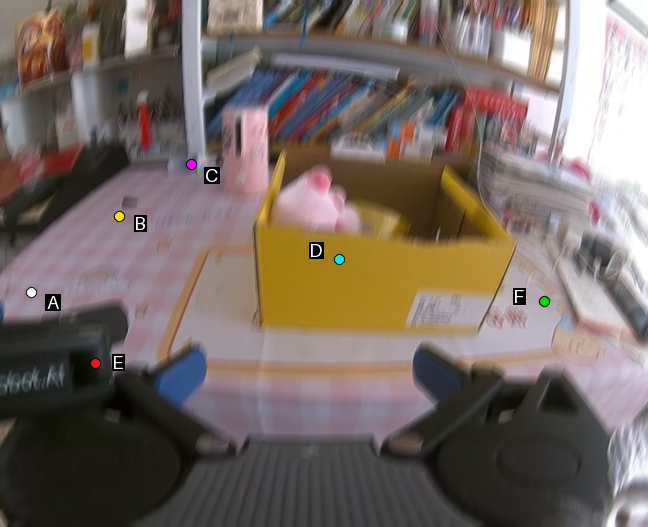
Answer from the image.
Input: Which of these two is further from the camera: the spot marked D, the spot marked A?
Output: The spot marked A.
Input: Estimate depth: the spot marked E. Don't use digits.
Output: Sixty-eight millimetres.
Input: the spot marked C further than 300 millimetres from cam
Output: Yes.
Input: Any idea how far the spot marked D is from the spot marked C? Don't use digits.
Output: Five hundred ninety-two millimetres.
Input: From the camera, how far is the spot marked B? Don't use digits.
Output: Five hundred twenty-three millimetres.
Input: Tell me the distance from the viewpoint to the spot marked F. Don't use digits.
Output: Four hundred millimetres.
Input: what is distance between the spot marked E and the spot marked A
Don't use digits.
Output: Four hundred forty-four millimetres.
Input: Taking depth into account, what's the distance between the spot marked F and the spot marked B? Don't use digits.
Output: Seven hundred twenty-nine millimetres.
